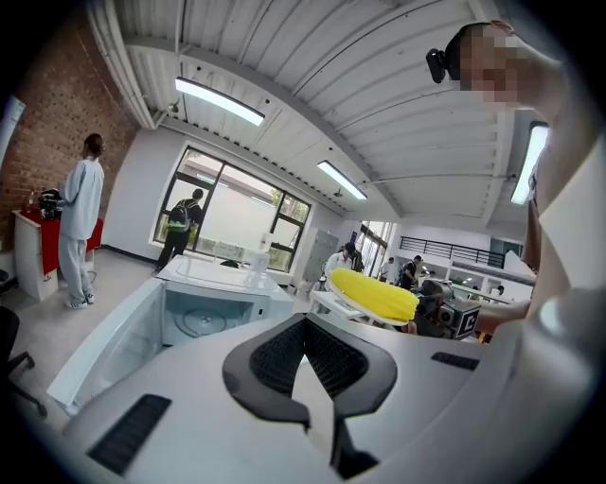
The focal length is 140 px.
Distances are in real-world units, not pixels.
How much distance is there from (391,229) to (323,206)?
12.107ft

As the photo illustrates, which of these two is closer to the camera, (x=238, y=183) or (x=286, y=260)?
(x=238, y=183)

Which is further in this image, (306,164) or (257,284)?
(306,164)

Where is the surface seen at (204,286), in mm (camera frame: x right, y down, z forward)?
(-287, 127, 365)

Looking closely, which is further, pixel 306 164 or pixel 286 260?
pixel 286 260

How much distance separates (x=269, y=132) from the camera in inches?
81.58

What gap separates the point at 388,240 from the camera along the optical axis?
19.185ft

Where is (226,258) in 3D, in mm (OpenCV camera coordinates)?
(-1613, 316, 2868)

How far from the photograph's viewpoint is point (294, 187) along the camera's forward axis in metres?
3.721

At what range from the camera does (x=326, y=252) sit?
403.0 centimetres

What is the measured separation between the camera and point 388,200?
2.669 metres

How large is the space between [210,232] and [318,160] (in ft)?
9.329

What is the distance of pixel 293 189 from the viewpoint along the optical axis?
377.3 centimetres

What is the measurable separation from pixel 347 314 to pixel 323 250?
2.698m

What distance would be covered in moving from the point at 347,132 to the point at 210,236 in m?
3.401

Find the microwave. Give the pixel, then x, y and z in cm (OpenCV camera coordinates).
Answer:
(213,303), at (-41.1, 28.1, 57.7)

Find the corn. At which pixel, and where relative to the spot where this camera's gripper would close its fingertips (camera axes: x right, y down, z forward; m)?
[374,293], offset (0.112, 0.029, 0.105)

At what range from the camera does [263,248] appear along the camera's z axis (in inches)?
123.27

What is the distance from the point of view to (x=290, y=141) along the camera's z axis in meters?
2.181
